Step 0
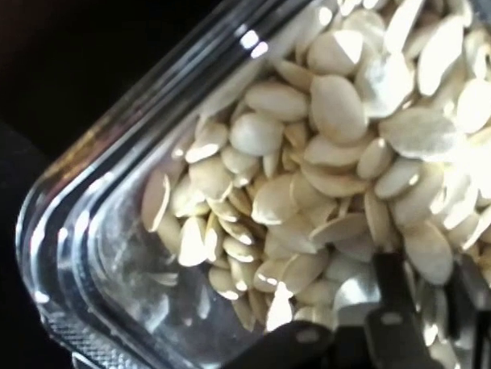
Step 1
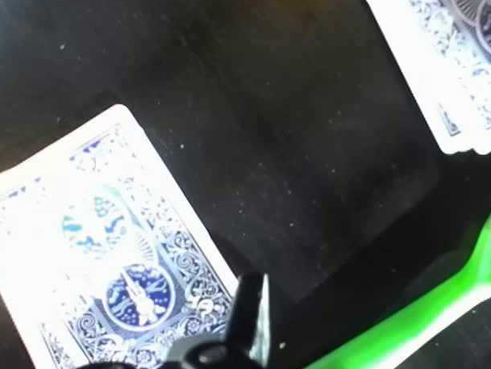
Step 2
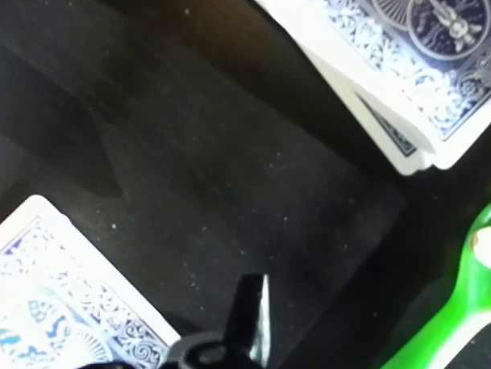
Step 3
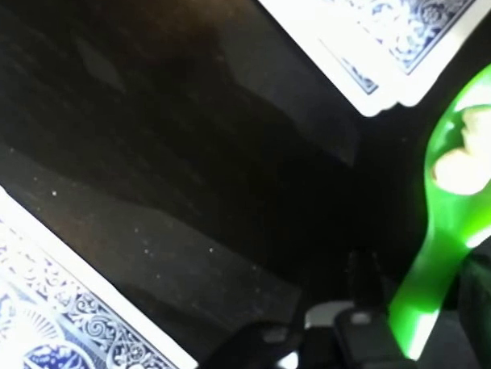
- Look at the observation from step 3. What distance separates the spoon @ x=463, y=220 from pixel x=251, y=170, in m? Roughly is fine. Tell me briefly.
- 0.06 meters or so.
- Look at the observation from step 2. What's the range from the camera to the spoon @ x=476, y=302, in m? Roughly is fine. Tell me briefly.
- Approximately 0.17 meters.
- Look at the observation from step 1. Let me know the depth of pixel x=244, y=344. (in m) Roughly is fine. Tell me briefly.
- 0.12 meters, roughly.
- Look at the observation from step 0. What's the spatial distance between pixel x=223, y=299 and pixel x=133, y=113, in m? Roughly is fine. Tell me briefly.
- Approximately 0.08 meters.
